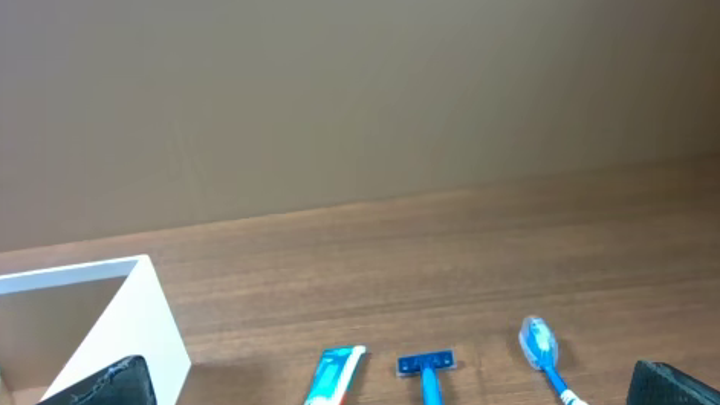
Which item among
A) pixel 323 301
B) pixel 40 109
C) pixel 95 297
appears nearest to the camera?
pixel 95 297

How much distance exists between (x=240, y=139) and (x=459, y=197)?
0.884 ft

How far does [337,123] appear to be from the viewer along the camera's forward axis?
58.4 cm

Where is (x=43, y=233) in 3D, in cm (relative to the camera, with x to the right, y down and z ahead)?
(-39.2, 3.8, 65.0)

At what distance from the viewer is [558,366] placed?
33.4 cm

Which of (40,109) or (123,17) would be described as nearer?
(123,17)

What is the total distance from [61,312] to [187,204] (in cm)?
26.5

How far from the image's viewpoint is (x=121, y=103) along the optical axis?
57.4 centimetres

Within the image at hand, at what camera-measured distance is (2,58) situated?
55.2 centimetres

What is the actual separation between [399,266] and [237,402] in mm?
194

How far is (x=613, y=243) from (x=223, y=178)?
1.452 ft

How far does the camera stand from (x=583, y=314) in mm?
377

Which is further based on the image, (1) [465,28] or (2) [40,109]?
(2) [40,109]

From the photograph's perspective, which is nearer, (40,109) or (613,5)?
(613,5)

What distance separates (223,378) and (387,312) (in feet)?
0.448

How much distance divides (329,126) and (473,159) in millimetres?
180

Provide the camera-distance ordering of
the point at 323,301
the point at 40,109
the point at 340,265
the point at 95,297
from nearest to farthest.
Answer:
the point at 95,297 → the point at 323,301 → the point at 340,265 → the point at 40,109

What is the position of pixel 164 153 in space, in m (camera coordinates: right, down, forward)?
(-0.227, -0.058, 0.601)

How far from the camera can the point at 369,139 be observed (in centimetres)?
59.4

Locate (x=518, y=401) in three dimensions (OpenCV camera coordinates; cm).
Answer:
(10.4, 12.9, 31.4)

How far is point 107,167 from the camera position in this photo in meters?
0.610

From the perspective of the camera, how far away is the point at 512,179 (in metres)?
0.618

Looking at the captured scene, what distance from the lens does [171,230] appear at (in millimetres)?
641
